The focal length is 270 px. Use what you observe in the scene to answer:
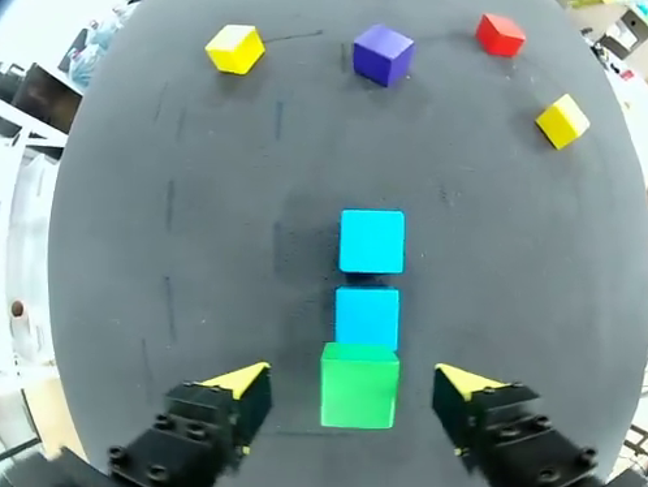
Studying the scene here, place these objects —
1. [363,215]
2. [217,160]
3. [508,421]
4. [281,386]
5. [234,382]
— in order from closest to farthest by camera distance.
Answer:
1. [508,421]
2. [234,382]
3. [363,215]
4. [281,386]
5. [217,160]

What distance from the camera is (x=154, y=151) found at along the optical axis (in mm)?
185

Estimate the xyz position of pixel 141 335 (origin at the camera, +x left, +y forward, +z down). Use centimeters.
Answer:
(14.3, 16.8, 6.6)

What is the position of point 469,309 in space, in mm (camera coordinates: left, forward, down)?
(-88, 147, 39)

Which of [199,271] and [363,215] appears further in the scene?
[199,271]

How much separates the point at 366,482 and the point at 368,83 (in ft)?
0.937

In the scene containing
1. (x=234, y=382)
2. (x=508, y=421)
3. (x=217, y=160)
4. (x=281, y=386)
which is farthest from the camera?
(x=217, y=160)

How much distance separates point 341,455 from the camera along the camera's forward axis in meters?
0.143

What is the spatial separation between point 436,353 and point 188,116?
25.0cm

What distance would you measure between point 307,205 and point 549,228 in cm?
17.0

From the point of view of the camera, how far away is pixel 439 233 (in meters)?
0.154

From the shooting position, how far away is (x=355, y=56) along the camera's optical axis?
15.8 centimetres

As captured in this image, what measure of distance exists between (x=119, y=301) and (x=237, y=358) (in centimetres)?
11.7

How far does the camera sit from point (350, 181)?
16.4cm

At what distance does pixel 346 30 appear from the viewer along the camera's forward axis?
182 mm

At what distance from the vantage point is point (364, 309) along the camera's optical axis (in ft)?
0.412

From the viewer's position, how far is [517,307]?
0.143 meters

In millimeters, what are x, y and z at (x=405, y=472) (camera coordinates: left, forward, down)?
(-53, 135, 159)

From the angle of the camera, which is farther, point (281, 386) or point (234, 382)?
point (281, 386)

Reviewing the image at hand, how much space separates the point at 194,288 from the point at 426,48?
0.252m

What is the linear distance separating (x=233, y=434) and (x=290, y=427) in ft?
0.340

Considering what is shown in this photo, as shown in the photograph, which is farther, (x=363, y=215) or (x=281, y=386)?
(x=281, y=386)

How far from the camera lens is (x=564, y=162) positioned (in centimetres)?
14.9
